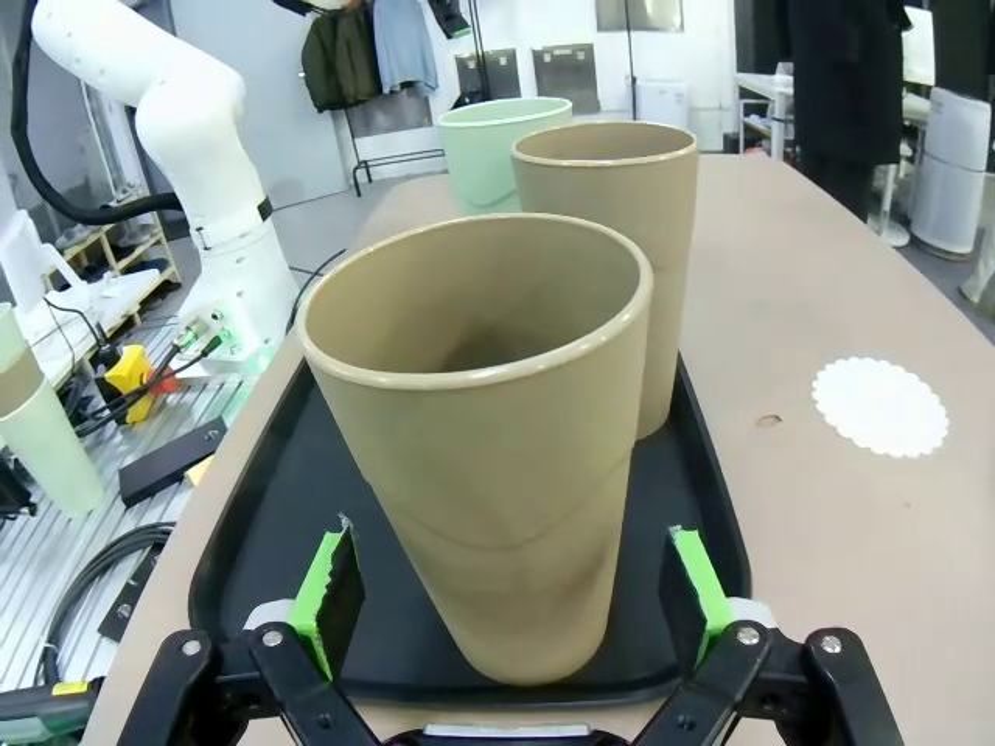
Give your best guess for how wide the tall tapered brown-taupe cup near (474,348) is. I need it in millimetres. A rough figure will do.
70 millimetres
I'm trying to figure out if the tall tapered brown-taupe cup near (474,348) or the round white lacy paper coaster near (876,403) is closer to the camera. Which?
the tall tapered brown-taupe cup
